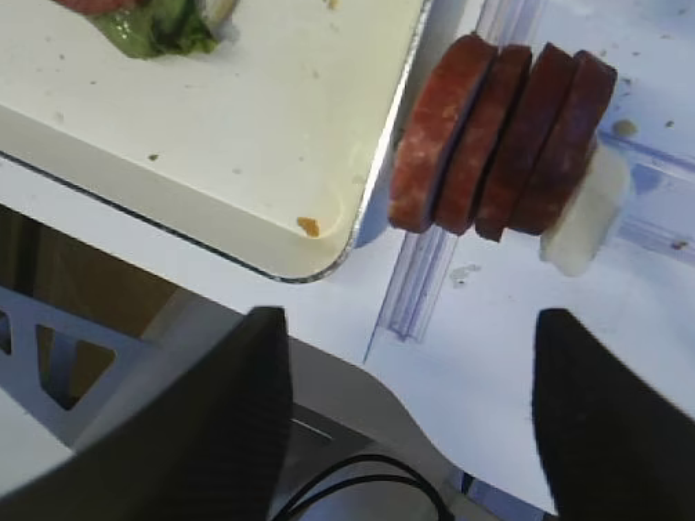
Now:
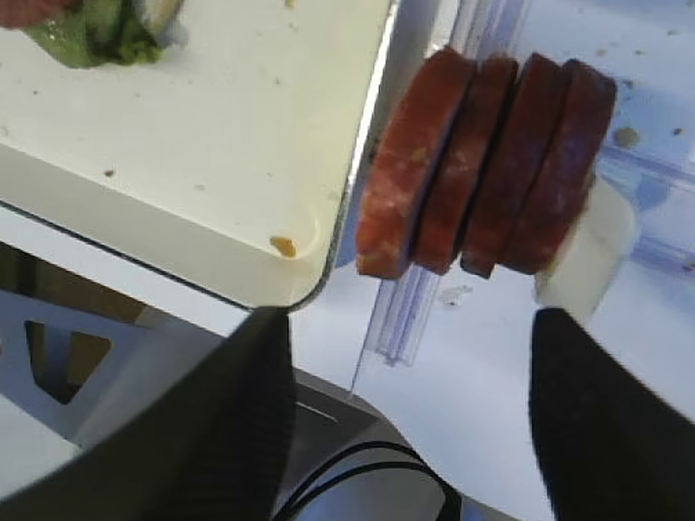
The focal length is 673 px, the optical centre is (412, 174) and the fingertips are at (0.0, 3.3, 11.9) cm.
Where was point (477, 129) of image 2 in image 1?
[497, 97]
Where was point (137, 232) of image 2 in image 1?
[176, 213]
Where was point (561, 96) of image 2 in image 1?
[570, 72]
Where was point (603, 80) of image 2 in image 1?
[605, 66]
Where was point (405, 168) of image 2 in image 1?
[437, 123]
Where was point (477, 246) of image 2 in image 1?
[492, 202]
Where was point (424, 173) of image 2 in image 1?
[452, 130]
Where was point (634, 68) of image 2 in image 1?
[633, 67]
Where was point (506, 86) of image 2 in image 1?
[522, 66]
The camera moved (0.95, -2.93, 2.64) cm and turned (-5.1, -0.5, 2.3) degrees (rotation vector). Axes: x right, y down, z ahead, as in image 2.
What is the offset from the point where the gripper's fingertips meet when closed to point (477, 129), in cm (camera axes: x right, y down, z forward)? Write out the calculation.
Match in image 1: (497, 97)
Lens distortion: small
Without the rotation = (497, 97) rotated by (5.1, 0.5, -2.3) degrees = (500, 32)
Disparity in y = 32 - 129 = -97 px
Pixels from centre = 32 - 174 = -142 px
Depth = (focal length · move down - pixels from centre · move ahead) / disparity = (673 · (-2.93) - (-142) · 2.64) / (-97) = (-1971.89 - (-374.88)) / (-97) = -1597.01 / (-97) = 16.5 cm
Right of the camera = (x - centre x) · depth / focal length = (477 - 412) · 16.5 / 673 = 1.6 cm
Down from the camera = (y - centre y) · depth / focal length = (129 - 174) · 16.5 / 673 = -1.1 cm
Offset = (right, down, depth) - fingertips = (1.6, -1.1, 16.5) - (0.0, 3.3, 11.9) = (1.6, -4.4, 4.6) cm
Between the fingers? no
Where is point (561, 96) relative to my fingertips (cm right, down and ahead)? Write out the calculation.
Match in image 1: (570, 72)
Lens distortion: small
Without the rotation = (570, 72) rotated by (5.1, 0.5, -2.3) degrees = (574, 3)
Disparity in y = 3 - 96 = -93 px
Pixels from centre = 3 - 174 = -171 px
Depth = (focal length · move down - pixels from centre · move ahead) / disparity = (673 · (-2.93) - (-171) · 2.64) / (-93) = (-1971.89 - (-451.44)) / (-93) = -1520.45 / (-93) = 16.3 cm
Right of the camera = (x - centre x) · depth / focal length = (561 - 412) · 16.3 / 673 = 3.6 cm
Down from the camera = (y - centre y) · depth / focal length = (96 - 174) · 16.3 / 673 = -1.9 cm
Offset = (right, down, depth) - fingertips = (3.6, -1.9, 16.3) - (0.0, 3.3, 11.9) = (3.6, -5.2, 4.4) cm
Between the fingers? no
